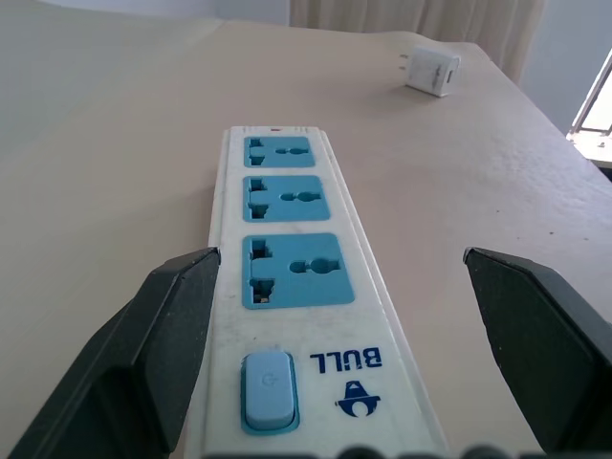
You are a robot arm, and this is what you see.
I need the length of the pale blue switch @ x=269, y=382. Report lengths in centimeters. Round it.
2 centimeters
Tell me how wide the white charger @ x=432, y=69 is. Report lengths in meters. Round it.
0.05 meters
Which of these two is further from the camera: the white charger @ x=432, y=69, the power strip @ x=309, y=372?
the white charger
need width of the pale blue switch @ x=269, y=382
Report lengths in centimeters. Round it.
1 centimeter
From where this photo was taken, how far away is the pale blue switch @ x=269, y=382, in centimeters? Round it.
9 centimeters
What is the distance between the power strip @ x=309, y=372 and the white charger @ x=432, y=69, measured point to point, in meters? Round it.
0.33 meters
